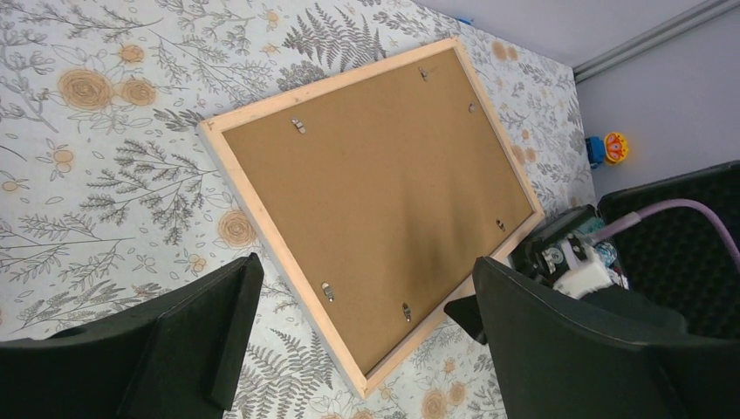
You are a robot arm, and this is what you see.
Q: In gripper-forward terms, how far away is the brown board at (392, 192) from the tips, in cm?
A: The brown board at (392, 192): 25.9 centimetres.
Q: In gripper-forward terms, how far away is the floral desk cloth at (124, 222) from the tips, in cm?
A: The floral desk cloth at (124, 222): 12.6 centimetres.
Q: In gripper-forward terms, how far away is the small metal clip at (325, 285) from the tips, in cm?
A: The small metal clip at (325, 285): 12.5 centimetres.
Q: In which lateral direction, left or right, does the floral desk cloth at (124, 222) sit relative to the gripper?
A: The answer is left.
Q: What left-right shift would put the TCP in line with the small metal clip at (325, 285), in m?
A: For the small metal clip at (325, 285): 0.050 metres to the left.
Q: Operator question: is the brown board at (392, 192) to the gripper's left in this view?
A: No
